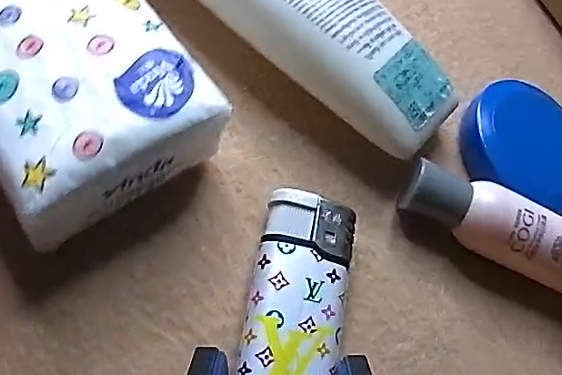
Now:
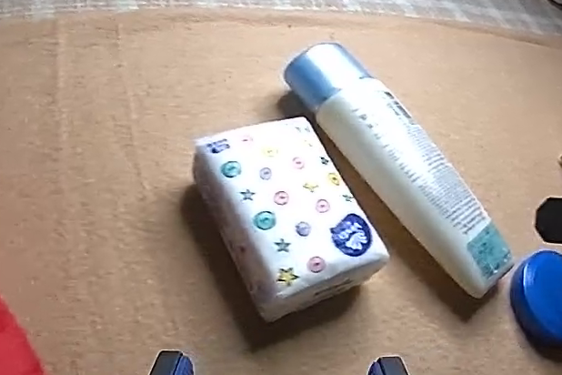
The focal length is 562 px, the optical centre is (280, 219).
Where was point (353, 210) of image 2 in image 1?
[160, 44]
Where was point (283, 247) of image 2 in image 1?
[29, 126]
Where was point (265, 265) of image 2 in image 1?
[6, 162]
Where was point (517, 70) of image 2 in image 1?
out of view
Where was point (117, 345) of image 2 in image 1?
out of view
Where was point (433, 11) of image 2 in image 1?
out of view
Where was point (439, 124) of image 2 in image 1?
out of view
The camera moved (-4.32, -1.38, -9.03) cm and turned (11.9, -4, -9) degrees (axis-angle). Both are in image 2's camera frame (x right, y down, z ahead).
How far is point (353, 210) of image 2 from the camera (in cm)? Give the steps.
In image 1: (160, 44)
Lens distortion: too large to triangulate
Depth by eye ~ 22.1 cm
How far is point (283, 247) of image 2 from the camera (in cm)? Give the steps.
In image 1: (29, 126)
Lens distortion: too large to triangulate
Depth by eye ~ 20.3 cm
